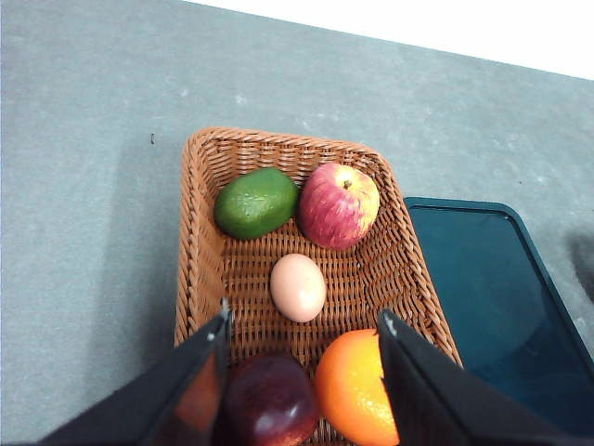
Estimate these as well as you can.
Which lateral direction should the basket at pixel 200,279 be displaced in so that it is horizontally centred in the frame, the camera remaining stationary? right
If the basket at pixel 200,279 were slid to the apple, which way would it move in the image, down or up? up
what move in the camera's directions, left/right, up/down and forward/back, gets the dark red fruit at pixel 268,403 to where the basket at pixel 200,279 is? left 2.1 in; up 2.6 in; forward 1.9 in
